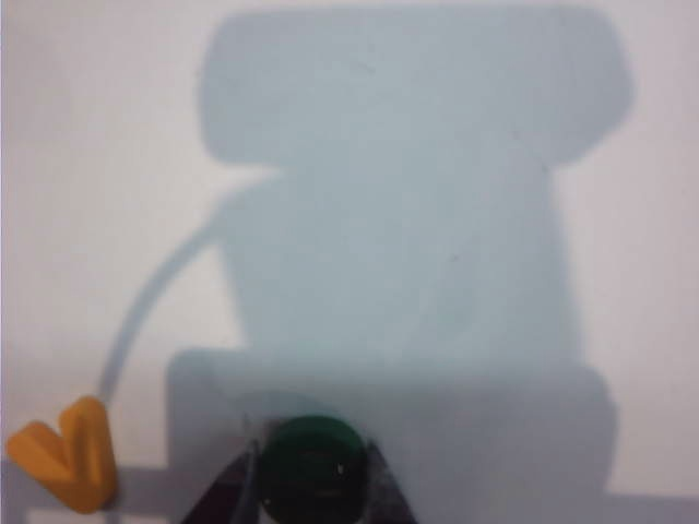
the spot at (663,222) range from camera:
9.7 cm
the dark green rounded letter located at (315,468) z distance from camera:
9.7 cm
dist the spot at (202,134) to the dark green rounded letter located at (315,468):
7.0 cm
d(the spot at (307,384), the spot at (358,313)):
2.0 cm
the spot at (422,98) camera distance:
9.7 cm
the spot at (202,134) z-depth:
10.2 cm
